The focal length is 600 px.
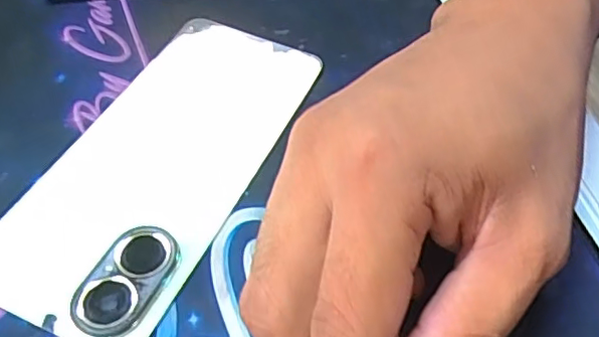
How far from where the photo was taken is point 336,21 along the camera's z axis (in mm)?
308

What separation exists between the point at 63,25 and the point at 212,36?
0.07 metres

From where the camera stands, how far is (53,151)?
9.92 inches

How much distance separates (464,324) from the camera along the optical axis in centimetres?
15.4

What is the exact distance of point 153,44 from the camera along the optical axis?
29.5 centimetres

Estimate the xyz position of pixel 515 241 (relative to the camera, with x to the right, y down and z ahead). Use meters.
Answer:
(0.057, 0.019, 0.155)

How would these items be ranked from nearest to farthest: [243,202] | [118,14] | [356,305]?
[356,305], [243,202], [118,14]

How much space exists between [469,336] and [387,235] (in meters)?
0.04

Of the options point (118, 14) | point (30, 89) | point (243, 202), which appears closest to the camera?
point (243, 202)

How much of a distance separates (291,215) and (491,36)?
3.36 inches

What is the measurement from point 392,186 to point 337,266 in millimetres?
24

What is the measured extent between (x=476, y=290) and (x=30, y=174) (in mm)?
179

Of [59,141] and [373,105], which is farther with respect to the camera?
[59,141]

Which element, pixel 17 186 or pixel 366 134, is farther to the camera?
pixel 17 186

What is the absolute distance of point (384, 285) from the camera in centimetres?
14.6

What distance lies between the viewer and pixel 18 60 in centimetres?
28.5

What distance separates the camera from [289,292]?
0.16m

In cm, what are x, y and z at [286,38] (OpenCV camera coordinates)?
(-0.6, -6.5, 29.5)

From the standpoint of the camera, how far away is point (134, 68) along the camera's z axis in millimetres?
278

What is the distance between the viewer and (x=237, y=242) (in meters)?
0.23

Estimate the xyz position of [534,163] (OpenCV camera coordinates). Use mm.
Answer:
(62, -1, 156)

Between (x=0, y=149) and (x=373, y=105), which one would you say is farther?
(x=0, y=149)

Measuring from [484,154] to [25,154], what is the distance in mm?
188
